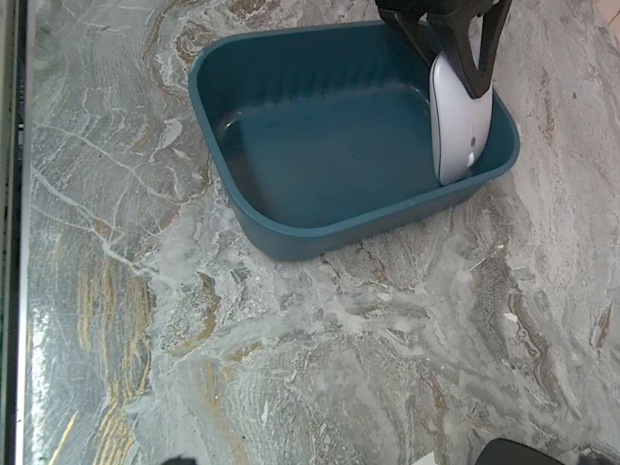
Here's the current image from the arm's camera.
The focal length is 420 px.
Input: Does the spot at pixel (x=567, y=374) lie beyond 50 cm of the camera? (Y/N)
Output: N
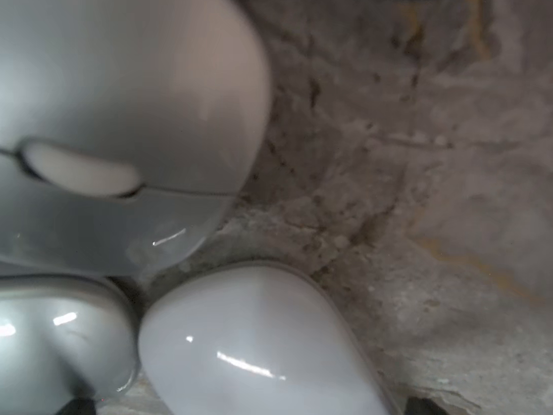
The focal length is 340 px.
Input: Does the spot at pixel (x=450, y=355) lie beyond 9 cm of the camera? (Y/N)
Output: Y
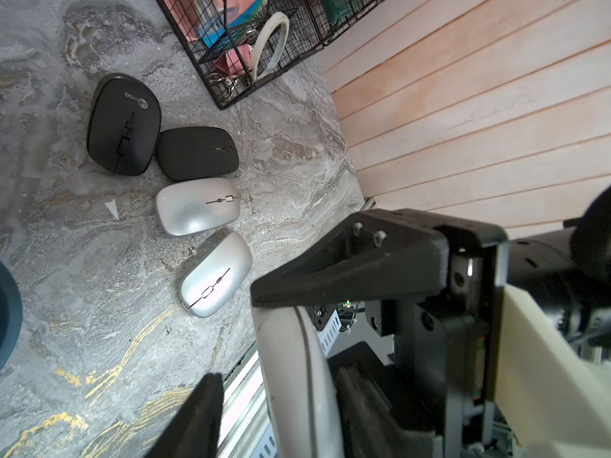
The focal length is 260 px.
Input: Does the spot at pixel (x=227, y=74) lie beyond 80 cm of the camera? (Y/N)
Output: N
